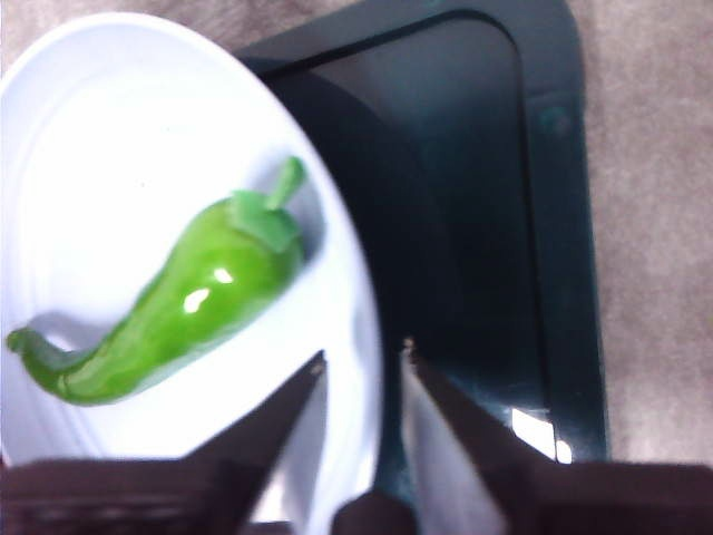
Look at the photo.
Is the pepper left or right of the gripper, and by how much? Tell me briefly. Answer: For the pepper: 3.3 cm left.
How far is the black tray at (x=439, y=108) beyond where the jaws currently end, along the gripper axis? Tell me briefly. Answer: Estimated 3.0 cm.
Is the black tray left or right of the gripper, and by how much? Tell me briefly. Answer: Roughly 1.8 cm right for the black tray.
I need the approach-axis distance from the fingertips to the pepper. Tell me briefly. Answer: I'd say 1.3 cm.
vertical offset of the black tray from the tool axis in the gripper's own frame? Tell me briefly. Answer: Target offset 6.3 cm up.
